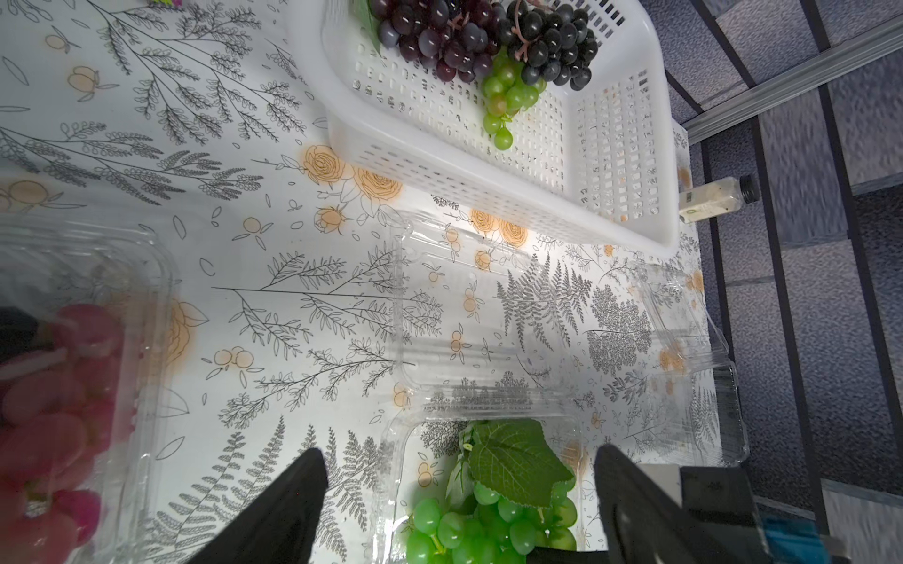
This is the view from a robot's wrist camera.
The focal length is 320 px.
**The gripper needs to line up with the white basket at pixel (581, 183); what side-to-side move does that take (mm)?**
I'd say 151 millimeters right.

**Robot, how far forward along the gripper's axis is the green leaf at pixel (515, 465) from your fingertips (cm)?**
Around 7.6 centimeters to go.

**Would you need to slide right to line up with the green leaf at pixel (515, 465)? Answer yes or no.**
yes

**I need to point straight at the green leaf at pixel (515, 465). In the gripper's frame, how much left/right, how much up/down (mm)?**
Shift 40 millimeters right and 113 millimeters down.

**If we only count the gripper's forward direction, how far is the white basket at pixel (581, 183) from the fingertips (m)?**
Something like 0.328 meters.

